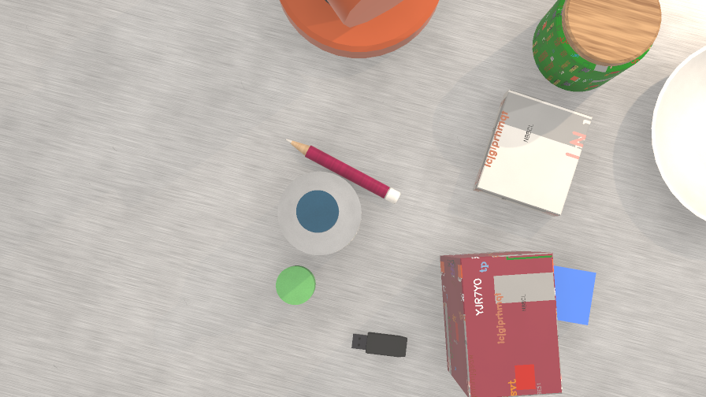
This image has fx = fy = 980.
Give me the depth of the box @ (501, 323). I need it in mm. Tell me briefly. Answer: The camera is separated from the box @ (501, 323) by 662 millimeters.
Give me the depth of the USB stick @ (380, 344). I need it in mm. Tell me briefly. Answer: The camera is separated from the USB stick @ (380, 344) by 809 millimeters.
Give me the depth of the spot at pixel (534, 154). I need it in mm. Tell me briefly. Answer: The camera is separated from the spot at pixel (534, 154) by 794 millimeters.
